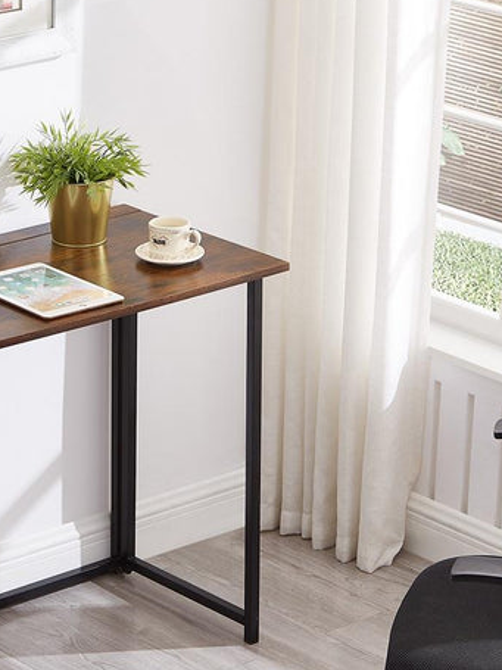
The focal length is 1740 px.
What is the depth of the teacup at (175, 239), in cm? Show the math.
Edges: (148, 237), (202, 237)
Physical size ≈ 10.7 cm
Apparent size = 202 - 148 = 54 px
Depth = focal length · physical size / apparent size = 1740 · 10.7 / 54 = 344.8 cm
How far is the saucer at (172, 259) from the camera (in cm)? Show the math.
Edges: (134, 253), (204, 257)
Physical size ≈ 14.1 cm
Apparent size = √((204 - 134)² + (257 - 253)²) = 70 px
Depth = focal length · physical size / apparent size = 1740 · 14.1 / 70 = 350.5 cm
